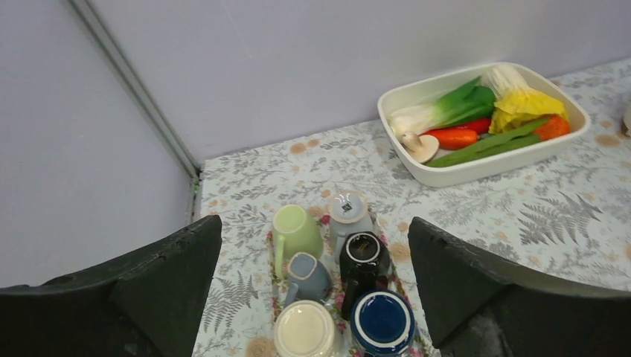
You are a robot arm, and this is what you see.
i'm wondering: would 330 mm forward take the fingertips past the mug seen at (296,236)? (yes/no)
Yes
In the camera view, which horizontal direction from the gripper is the rose-patterned tray seen at (279,282) in?
left
Is the claw currently positioned left of the mug? (yes/no)
No
